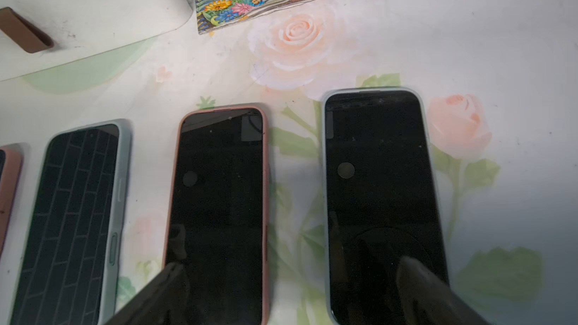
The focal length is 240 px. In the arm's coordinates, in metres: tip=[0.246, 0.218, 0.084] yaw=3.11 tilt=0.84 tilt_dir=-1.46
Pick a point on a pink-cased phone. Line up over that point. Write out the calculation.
Pink-cased phone: at (248, 105)
Spot straight below the gripper: (304, 255)
Gap right in the image ≈ -0.043 m
Gap up in the image ≈ 0.105 m
Image right, in the arm's axes = (cos(yaw), sin(yaw)) = (cos(3.11), sin(3.11)) = (-1.000, 0.032)
Image up, in the arm's axes = (-sin(yaw), cos(yaw)) = (-0.032, -1.000)
Move = gap right × image right + gap up × image up = -0.043 × (-1.000, 0.032) + 0.105 × (-0.032, -1.000) = (0.040, -0.106) m
Goal = tip + move = (0.246, 0.218) + (0.040, -0.106) = (0.286, 0.112) m
Distance to move = √(0.040² + (-0.106)²) = 0.113 m
Lined up already (within 0.02 m)? 0.113 ≥ 0.02, so no
